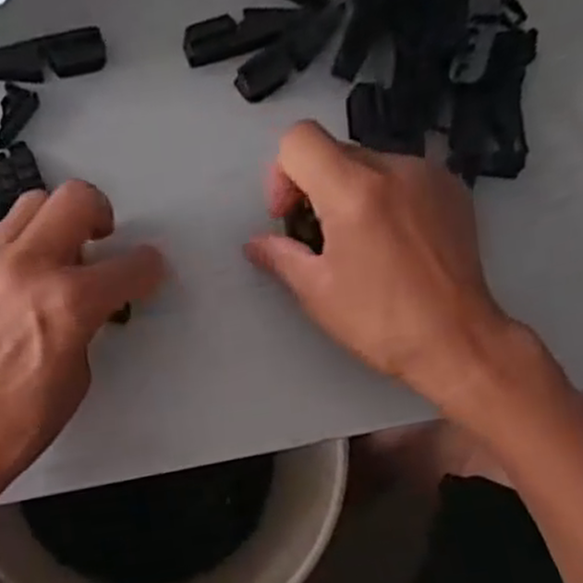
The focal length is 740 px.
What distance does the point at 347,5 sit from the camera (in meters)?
0.395

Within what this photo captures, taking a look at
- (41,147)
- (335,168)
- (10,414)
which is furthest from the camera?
(41,147)

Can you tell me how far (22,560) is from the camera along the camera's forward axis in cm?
69.4

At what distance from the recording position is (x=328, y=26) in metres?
0.394

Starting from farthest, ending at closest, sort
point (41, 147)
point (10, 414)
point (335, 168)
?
point (41, 147) → point (335, 168) → point (10, 414)

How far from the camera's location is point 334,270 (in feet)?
1.009

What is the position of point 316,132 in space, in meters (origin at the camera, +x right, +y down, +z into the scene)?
(0.008, -0.061, 0.313)

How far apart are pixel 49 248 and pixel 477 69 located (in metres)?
0.228

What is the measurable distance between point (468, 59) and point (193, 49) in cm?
13.1

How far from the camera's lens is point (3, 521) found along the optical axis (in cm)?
68.6

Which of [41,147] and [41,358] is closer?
[41,358]

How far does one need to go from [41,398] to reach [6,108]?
0.510 feet

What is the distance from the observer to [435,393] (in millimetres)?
301

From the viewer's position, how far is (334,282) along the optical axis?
0.309 metres

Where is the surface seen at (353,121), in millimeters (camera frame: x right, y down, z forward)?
(28, -81, 391)

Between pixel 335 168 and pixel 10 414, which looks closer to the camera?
pixel 10 414

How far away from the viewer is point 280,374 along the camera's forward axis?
0.359 meters

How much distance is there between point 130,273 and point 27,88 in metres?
0.131

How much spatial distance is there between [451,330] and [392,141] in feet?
0.416

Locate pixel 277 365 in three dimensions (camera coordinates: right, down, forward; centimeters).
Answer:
(-0.8, 3.7, 35.9)

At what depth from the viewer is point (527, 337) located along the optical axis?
12.35 inches

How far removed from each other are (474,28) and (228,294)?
0.171m
